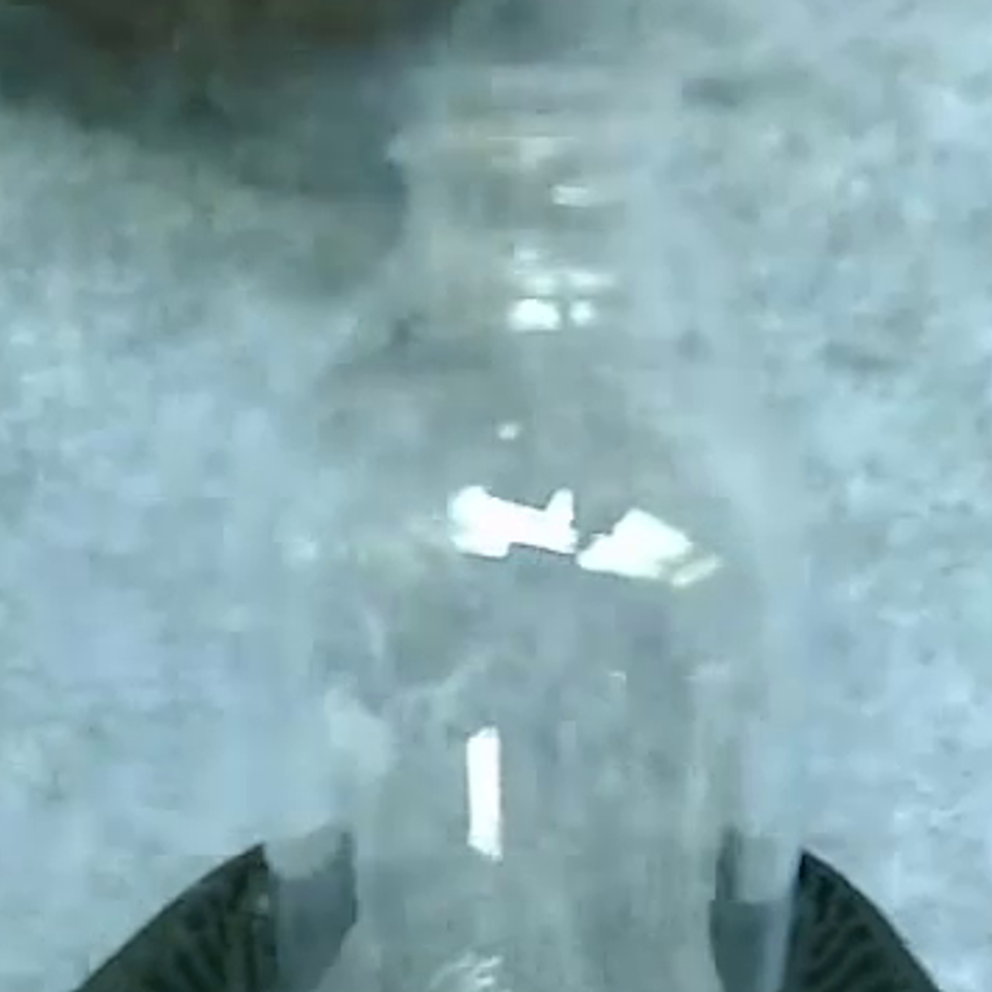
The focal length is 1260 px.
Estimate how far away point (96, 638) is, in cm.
11.7
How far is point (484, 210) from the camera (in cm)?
10.0
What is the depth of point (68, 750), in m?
0.122
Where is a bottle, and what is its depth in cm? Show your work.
Position in the image: (563, 428)
Edges: (319, 676), (766, 692)
Size in the image = √((766 − 319)² + (692 − 676)²) = 447 px
Actual size ≈ 4.1 cm
Depth = focal length × actual size / size in the image = 1260 × 4.1 / 447 = 11.6 cm
